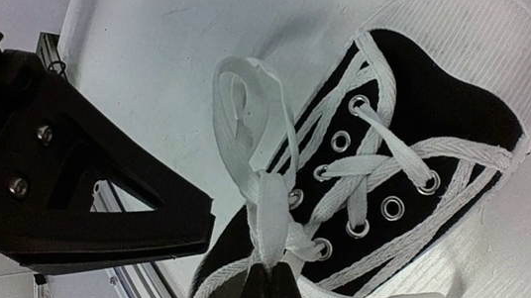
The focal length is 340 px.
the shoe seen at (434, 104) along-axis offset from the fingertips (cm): 4
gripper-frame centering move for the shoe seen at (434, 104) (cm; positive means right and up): (6, 4)
